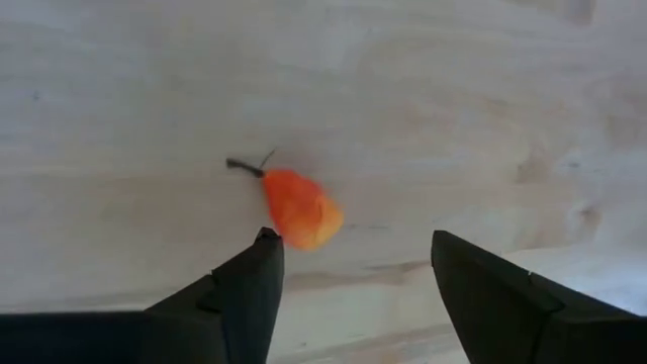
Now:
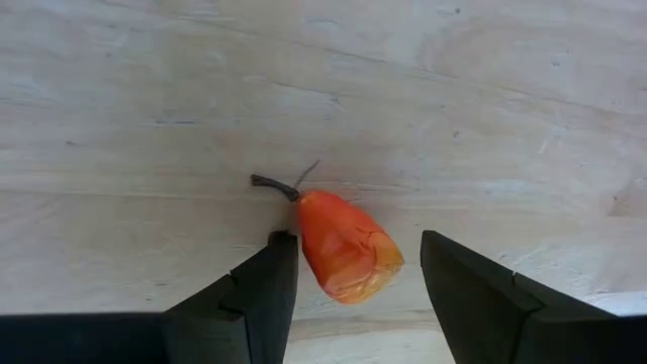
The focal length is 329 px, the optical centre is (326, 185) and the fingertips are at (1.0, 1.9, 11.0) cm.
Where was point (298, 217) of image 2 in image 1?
[264, 190]
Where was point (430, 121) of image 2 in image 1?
[362, 114]
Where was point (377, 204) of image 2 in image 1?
[326, 178]
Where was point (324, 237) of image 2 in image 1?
[284, 203]
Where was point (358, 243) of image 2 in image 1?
[310, 207]
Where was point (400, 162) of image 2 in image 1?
[342, 146]
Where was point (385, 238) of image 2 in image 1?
[331, 202]
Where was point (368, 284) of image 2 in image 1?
[318, 234]
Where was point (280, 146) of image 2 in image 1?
[247, 137]
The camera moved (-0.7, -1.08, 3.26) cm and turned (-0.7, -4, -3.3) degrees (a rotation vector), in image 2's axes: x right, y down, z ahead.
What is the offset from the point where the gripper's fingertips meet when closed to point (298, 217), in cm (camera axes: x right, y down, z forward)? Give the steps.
Match in image 1: (264, 190)
Lens distortion: small
With the camera's turn undone = (264, 190) rotated by (0.7, 4, 3.3) degrees = (287, 183)
Disparity in y = 183 - 217 = -34 px
Pixels from centre = 183 - 185 = -2 px
Depth = (focal length · move down - pixels from centre · move ahead) / disparity = (329 · (-1.08) - (-2) · 3.26) / (-34) = (-355.32 - (-6.52)) / (-34) = -348.8 / (-34) = 10.3 cm
Right of the camera = (x - centre x) · depth / focal length = (298 - 326) · 10.3 / 329 = -0.9 cm
Down from the camera = (y - centre y) · depth / focal length = (217 - 185) · 10.3 / 329 = 1.0 cm
From the fingertips = (right, down, depth) - fingertips = (-0.9, 1.0, 10.3) - (1.0, 1.9, 11.0) = (-1.9, -0.9, -0.7) cm
Between the fingers? maybe
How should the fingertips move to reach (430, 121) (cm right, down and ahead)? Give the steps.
Match in image 1: (362, 114)
Lens distortion: small
With the camera's turn undone = (362, 114) rotated by (0.7, 4, 3.3) degrees = (390, 112)
Disparity in x = 390 - 430 = -40 px
Pixels from centre = 390 - 326 = 64 px
Depth = (focal length · move right - pixels from centre · move ahead) / disparity = (329 · (-0.7) - 64 · 3.26) / (-40) = (-230.3 - 208.64) / (-40) = -438.94 / (-40) = 11.0 cm
Right of the camera = (x - centre x) · depth / focal length = (430 - 326) · 11.0 / 329 = 3.5 cm
Down from the camera = (y - centre y) · depth / focal length = (121 - 185) · 11.0 / 329 = -2.1 cm
From the fingertips = (right, down, depth) - fingertips = (3.5, -2.1, 11.0) - (1.0, 1.9, 11.0) = (2.5, -4.0, 0.0) cm
Between the fingers? no
